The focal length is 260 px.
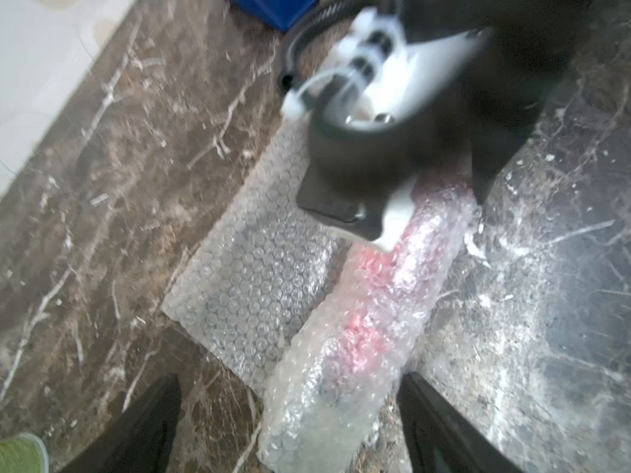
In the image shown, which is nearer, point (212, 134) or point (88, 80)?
point (212, 134)

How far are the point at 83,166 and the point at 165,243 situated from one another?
194 millimetres

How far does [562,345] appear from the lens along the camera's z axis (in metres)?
0.187

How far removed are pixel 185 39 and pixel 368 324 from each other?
0.434 meters

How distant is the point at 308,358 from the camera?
0.162 m

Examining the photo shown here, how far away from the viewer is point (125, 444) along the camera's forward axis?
60mm

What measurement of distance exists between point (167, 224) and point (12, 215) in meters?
0.269

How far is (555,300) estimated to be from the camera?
195 millimetres

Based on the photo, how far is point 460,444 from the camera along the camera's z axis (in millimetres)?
68

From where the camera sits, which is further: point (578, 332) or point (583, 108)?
point (583, 108)

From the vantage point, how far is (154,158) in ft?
1.002

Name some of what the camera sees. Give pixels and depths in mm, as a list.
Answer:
- bubble wrap [253,278]: 232 mm

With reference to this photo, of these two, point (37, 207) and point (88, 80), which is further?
point (88, 80)

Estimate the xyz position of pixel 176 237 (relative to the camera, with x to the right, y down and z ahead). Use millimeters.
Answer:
(-146, 1, 265)

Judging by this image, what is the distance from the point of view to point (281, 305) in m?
0.222

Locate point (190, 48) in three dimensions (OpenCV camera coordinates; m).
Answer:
(-0.177, -0.248, 0.356)

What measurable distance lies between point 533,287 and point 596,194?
80 millimetres

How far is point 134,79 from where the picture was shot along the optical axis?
14.23 inches
